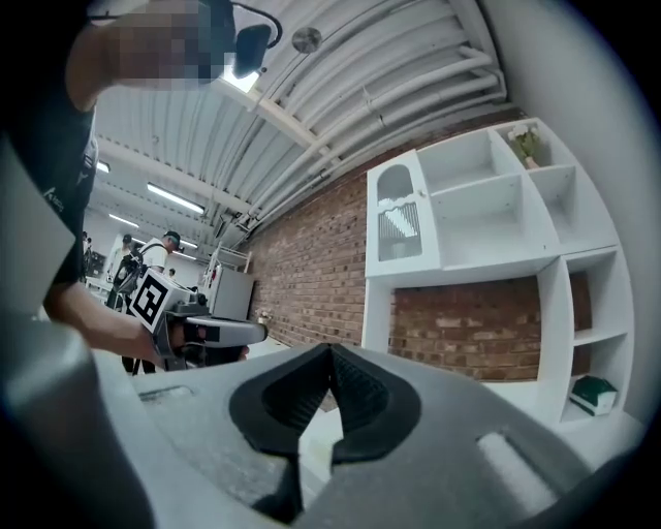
Give the depth of pixel [297, 207] relative to the camera. Give it in feet. Digits only. Answer: 7.2
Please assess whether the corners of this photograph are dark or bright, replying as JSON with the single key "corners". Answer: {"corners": "dark"}
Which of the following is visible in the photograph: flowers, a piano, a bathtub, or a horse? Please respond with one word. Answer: Flowers
Which would the camera see as farther away: the brick wall at [310, 257] or pixel [429, 297]? Answer: brick wall at [310, 257]
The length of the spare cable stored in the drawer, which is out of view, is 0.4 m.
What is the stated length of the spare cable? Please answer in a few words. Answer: 0.4 m
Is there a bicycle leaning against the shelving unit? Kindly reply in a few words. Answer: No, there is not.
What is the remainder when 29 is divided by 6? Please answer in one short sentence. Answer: The remainder is 5.
